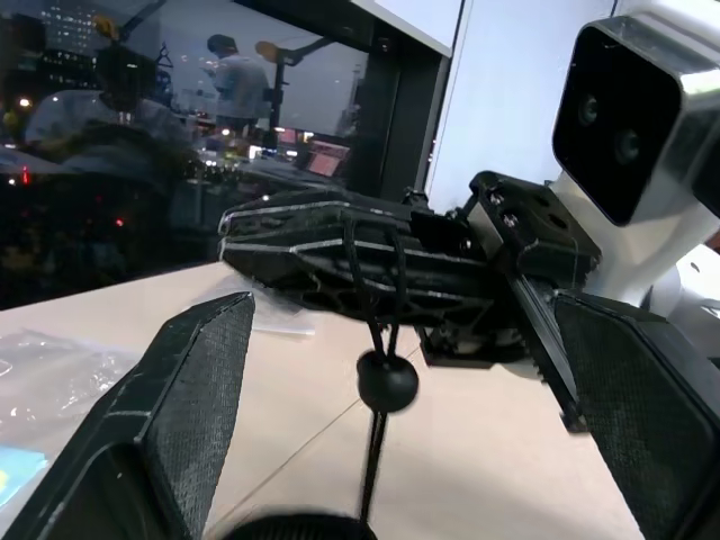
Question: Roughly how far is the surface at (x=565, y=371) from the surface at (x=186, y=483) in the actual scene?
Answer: 8.3 centimeters

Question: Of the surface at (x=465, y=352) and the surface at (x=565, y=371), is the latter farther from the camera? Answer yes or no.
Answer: no

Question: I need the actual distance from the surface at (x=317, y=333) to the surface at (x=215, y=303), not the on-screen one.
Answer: 49.0 centimeters

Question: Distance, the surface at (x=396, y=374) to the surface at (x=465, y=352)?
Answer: 3.0 centimeters

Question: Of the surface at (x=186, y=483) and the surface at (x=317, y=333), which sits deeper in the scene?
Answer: the surface at (x=317, y=333)

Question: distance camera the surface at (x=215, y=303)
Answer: 9.2 centimeters

